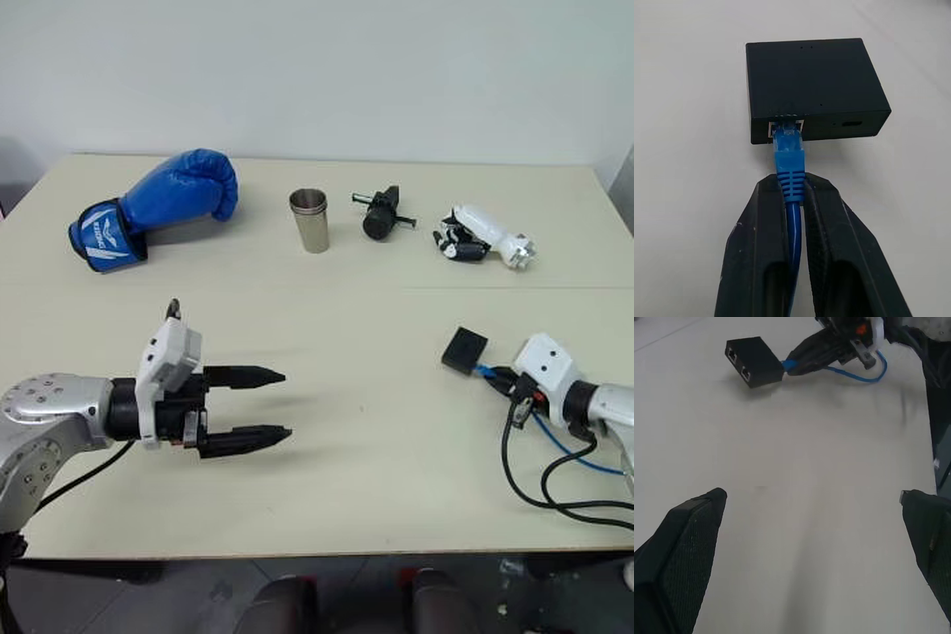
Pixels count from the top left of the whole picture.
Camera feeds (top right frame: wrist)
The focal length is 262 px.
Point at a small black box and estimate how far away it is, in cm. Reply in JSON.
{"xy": [814, 79], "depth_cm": 10.8}
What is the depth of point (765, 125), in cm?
10.3
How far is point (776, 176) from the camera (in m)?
0.09
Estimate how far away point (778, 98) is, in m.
0.10
